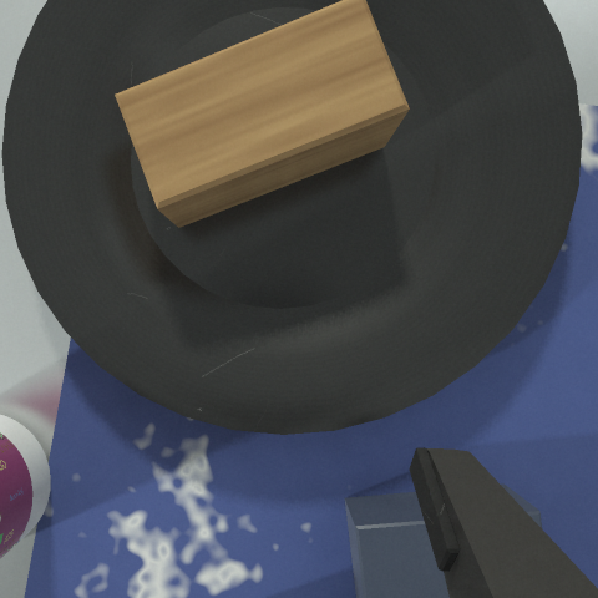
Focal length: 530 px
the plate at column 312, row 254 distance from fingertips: 10.4 cm
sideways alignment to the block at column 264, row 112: 1.7 cm to the right
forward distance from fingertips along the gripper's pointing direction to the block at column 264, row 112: 9.1 cm
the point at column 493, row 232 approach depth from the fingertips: 9.0 cm
